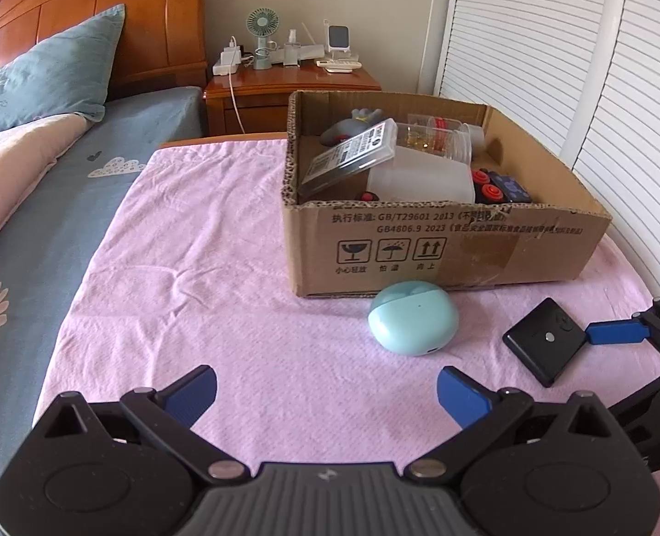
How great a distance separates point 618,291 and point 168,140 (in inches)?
30.97

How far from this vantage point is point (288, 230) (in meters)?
0.190

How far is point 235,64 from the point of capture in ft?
2.889

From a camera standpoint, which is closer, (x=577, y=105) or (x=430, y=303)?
(x=430, y=303)

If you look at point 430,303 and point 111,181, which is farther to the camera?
point 111,181

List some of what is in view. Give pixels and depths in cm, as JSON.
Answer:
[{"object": "cardboard box", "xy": [441, 250], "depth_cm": 21.0}, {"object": "pink cloth", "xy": [221, 273], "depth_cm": 24.5}]

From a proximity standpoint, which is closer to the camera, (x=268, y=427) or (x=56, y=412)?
(x=56, y=412)

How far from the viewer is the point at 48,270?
1.135 ft

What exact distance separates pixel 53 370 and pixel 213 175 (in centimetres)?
24.9

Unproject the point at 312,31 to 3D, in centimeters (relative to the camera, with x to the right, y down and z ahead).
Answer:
(-5.8, -84.7, 101.2)

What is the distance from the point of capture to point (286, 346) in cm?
20.7

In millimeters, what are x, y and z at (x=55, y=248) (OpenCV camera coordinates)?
(-396, -35, 377)

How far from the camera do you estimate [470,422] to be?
10.3cm

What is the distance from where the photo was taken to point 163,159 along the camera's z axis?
1.225 feet

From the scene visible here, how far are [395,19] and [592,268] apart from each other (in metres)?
1.178

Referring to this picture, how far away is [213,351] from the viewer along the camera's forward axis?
200 millimetres

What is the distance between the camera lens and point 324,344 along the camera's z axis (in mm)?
208

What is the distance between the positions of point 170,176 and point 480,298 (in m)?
0.333
